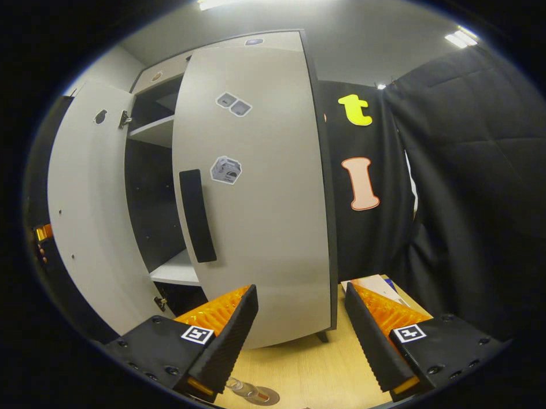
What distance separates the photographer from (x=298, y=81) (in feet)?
0.959

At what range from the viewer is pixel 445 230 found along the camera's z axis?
560 millimetres

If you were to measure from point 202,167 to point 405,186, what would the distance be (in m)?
0.991

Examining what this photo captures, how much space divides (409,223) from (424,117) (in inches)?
26.49

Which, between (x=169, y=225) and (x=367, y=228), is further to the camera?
(x=367, y=228)

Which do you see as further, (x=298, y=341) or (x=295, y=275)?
(x=298, y=341)

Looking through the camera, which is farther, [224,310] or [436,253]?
[436,253]

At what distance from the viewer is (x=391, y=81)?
0.750m

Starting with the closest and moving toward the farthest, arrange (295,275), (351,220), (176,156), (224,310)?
(224,310) → (176,156) → (295,275) → (351,220)

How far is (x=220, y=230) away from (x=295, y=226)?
138 mm

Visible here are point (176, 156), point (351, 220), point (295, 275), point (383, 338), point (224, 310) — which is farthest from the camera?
point (351, 220)

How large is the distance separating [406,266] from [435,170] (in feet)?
2.207

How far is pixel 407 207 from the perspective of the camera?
82.4cm

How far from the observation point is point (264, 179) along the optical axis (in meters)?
0.315

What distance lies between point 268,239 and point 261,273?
8.4 centimetres

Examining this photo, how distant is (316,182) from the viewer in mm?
323

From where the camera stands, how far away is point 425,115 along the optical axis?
557 millimetres

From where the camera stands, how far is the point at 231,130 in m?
0.297

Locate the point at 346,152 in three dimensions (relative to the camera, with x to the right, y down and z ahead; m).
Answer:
(0.369, -0.306, 0.857)

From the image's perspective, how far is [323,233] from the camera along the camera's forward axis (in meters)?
0.338

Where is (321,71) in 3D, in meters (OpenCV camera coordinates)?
(0.275, -1.033, 0.912)

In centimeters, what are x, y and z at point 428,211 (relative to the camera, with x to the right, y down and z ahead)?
(77.7, 3.3, 69.1)

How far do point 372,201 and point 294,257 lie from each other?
2.320 feet
